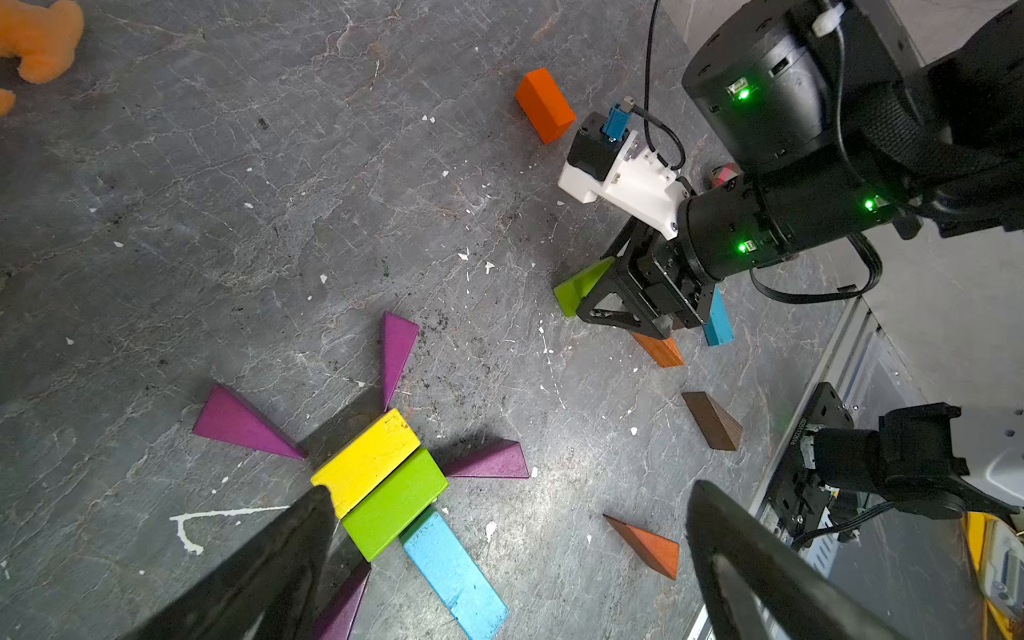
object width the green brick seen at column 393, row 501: 3.0 cm
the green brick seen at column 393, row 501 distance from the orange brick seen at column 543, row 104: 34.6 cm
